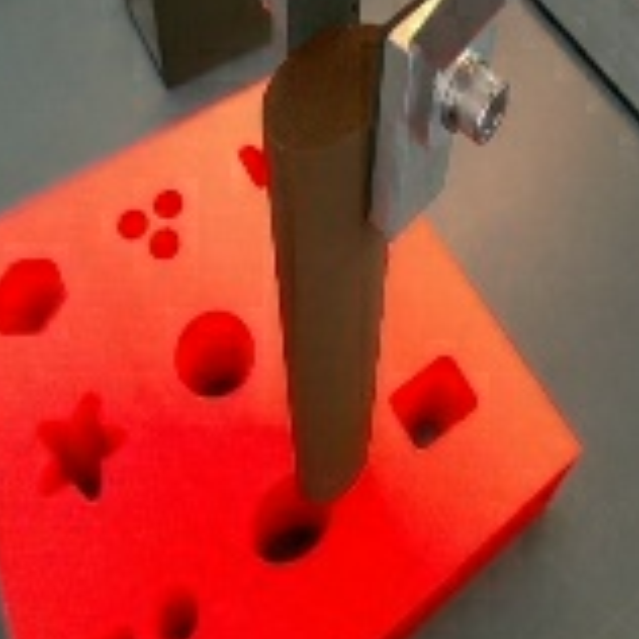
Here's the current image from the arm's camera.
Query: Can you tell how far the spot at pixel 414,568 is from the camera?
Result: 0.256 meters
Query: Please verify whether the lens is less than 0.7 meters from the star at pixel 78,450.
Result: yes
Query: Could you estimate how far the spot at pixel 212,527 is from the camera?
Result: 0.260 meters
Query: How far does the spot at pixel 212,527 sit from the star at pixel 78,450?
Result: 0.073 meters
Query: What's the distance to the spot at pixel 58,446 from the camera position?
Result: 0.281 meters
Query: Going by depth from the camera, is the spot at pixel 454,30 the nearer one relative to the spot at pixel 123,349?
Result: yes
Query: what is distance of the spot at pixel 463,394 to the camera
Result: 0.299 meters
